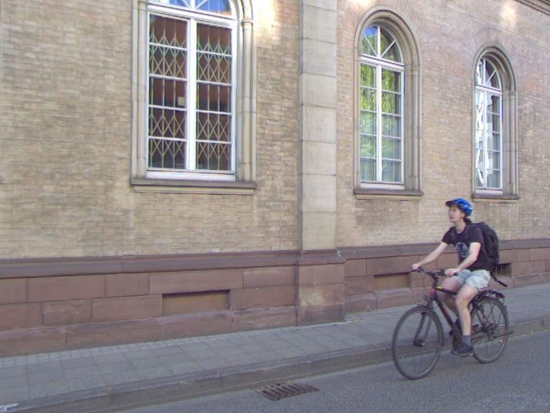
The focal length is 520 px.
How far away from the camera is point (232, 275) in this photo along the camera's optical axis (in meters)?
6.46

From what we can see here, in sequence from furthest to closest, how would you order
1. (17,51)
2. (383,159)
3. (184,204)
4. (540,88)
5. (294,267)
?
1. (540,88)
2. (383,159)
3. (294,267)
4. (184,204)
5. (17,51)

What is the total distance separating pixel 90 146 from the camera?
5850 millimetres

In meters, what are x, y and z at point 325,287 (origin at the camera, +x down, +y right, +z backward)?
(1.04, 0.69, -6.92)

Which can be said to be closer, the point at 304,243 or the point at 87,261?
the point at 87,261

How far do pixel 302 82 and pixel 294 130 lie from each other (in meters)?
0.64

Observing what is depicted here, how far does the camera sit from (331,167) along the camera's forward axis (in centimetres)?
711

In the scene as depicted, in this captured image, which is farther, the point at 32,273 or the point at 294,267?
the point at 294,267

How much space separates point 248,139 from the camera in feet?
21.8

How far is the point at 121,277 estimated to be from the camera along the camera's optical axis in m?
5.92

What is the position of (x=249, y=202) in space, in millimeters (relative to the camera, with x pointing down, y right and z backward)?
(-54, -319, -6638)

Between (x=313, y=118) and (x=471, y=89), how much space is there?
15.8ft

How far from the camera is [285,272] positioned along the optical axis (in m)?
6.81

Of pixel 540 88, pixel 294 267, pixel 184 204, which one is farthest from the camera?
pixel 540 88

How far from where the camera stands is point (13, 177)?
5541mm

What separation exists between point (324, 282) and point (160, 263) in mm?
2204

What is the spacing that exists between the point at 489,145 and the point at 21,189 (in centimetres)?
868

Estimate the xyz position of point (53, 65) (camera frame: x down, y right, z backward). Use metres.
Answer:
(-1.46, -2.37, -5.69)

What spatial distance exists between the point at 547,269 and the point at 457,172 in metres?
3.54

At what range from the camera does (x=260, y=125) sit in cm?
674

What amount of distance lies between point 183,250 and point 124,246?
68 cm

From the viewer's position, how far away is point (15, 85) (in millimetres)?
5521
